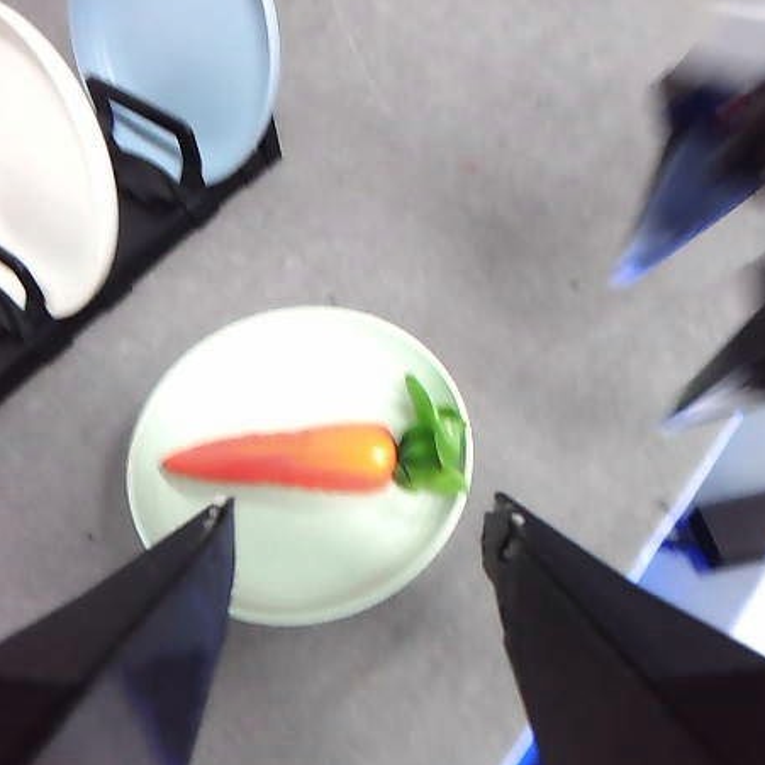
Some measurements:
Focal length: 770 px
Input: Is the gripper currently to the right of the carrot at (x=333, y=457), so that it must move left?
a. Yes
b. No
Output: a.
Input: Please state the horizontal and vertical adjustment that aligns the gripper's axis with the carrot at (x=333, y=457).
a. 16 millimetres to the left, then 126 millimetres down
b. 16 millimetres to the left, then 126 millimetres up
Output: a.
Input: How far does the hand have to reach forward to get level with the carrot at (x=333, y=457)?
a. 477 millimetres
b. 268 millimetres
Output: b.
